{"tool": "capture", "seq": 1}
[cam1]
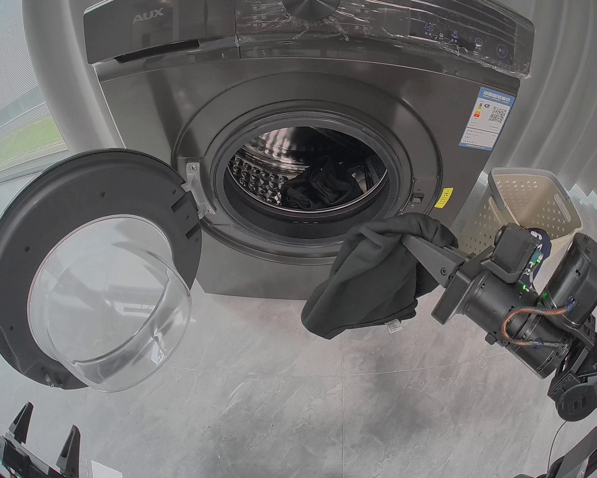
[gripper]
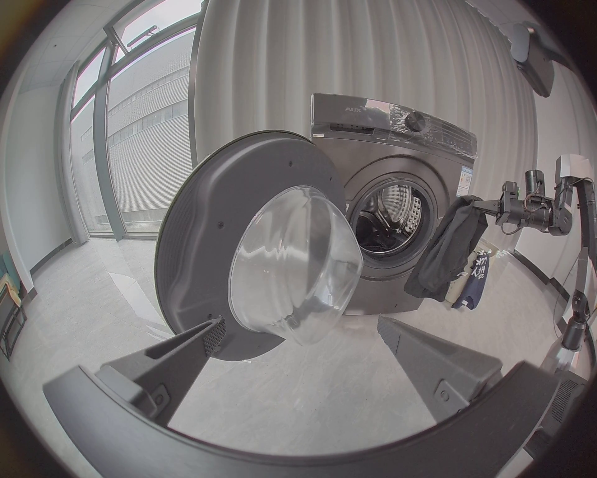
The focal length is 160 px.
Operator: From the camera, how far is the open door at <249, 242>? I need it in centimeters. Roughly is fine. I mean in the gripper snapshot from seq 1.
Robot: 20
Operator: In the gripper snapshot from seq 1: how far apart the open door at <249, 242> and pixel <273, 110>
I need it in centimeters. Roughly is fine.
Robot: 92
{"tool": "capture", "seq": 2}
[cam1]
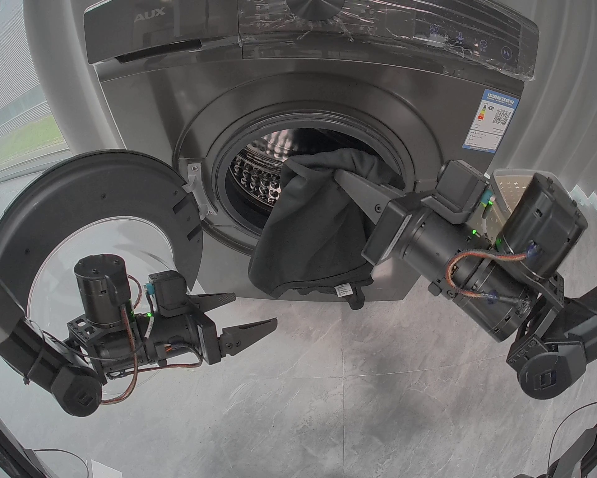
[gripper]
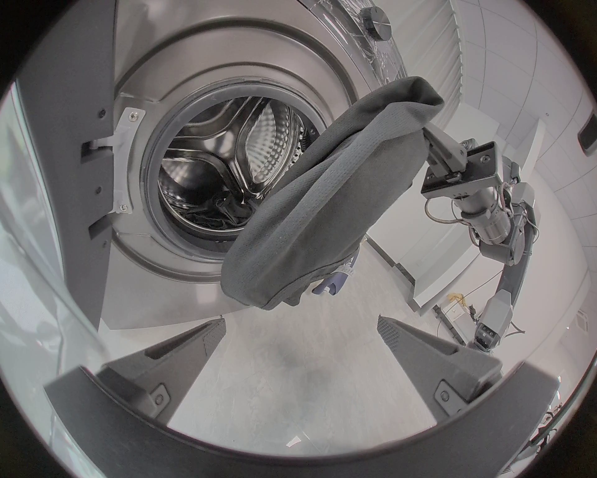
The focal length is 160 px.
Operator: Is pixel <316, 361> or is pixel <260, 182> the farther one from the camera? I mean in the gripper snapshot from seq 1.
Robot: pixel <316, 361>
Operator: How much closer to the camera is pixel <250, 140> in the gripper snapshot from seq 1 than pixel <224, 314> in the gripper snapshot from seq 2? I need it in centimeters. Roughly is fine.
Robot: 34
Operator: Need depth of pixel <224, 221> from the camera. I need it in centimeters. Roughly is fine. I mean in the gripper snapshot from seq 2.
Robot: 39
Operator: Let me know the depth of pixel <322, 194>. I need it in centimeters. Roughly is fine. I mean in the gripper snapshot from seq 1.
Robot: 32
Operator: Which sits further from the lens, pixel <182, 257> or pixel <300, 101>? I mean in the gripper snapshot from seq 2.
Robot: pixel <182, 257>
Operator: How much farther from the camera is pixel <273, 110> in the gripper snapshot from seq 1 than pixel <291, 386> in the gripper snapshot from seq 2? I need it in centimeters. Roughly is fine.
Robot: 33
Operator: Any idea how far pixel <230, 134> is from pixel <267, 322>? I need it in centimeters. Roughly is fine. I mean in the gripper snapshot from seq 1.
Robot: 101
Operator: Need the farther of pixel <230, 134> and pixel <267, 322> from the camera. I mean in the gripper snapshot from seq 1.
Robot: pixel <230, 134>
